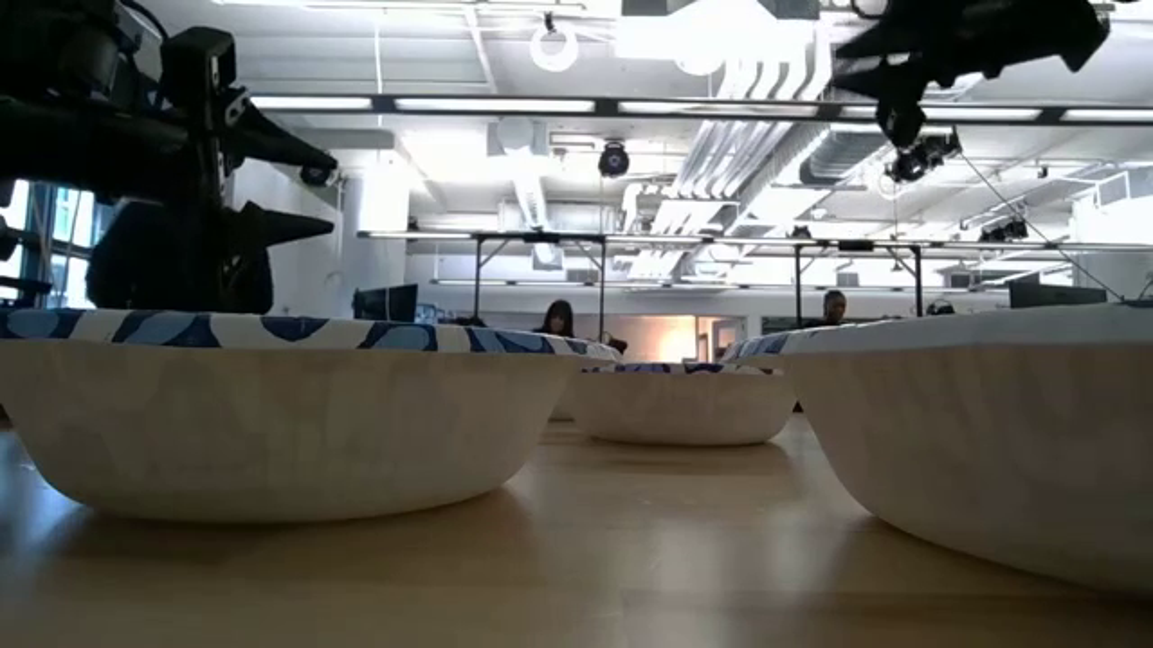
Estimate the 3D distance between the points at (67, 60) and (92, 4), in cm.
4.3
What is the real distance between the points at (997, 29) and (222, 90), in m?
0.605
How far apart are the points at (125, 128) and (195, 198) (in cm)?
5.9
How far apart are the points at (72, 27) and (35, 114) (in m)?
0.063
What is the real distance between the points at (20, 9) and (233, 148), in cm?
15.5
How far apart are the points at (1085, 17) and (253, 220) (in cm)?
69.2
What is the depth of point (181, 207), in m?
0.407
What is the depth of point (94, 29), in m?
0.392
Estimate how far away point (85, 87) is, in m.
0.400
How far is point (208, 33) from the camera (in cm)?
37.8
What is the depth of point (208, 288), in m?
0.446
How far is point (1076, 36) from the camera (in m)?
0.500
